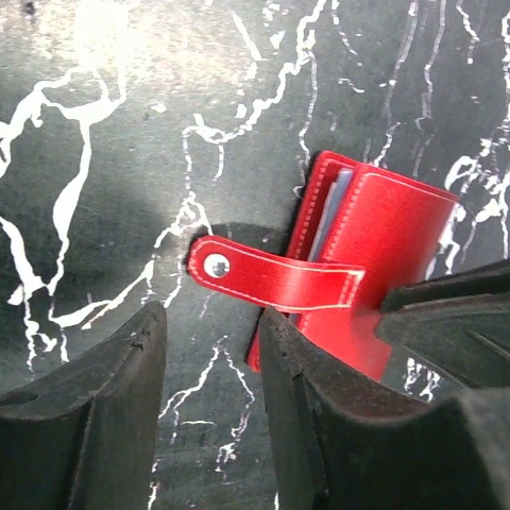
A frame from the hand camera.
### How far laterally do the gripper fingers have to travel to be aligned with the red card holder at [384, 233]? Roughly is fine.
Right by 0.07 m.

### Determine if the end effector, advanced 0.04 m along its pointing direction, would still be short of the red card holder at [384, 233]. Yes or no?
Yes.

